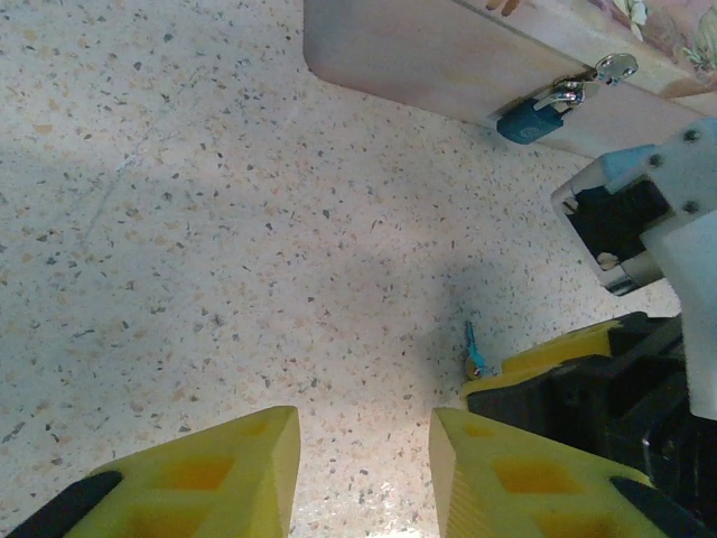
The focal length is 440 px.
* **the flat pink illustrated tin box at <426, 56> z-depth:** 19 cm
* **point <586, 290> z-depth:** 28 cm
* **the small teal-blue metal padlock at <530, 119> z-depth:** 23 cm
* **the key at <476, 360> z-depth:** 22 cm
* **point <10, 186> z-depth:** 15 cm
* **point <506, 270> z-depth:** 25 cm
